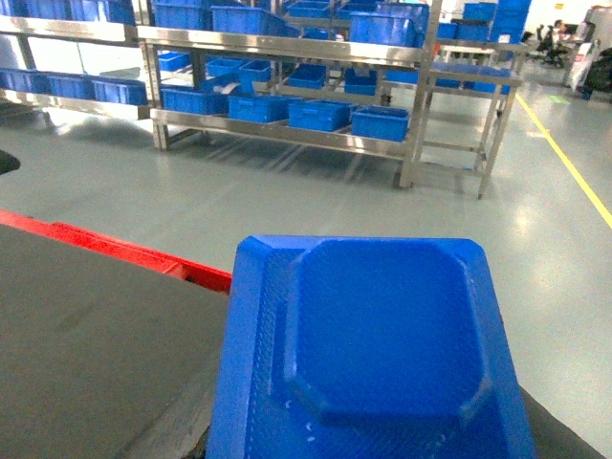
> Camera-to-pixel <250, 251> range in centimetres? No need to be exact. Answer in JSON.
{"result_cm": 7}
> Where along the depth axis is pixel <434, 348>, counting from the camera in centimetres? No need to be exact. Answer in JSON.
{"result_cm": 6}
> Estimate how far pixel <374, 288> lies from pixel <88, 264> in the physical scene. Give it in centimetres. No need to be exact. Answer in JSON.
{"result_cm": 49}
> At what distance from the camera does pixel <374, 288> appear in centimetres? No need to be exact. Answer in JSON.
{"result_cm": 6}
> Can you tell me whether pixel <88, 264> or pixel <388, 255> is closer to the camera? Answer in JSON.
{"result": "pixel <388, 255>"}
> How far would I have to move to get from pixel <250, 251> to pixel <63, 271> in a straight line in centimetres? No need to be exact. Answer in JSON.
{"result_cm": 48}
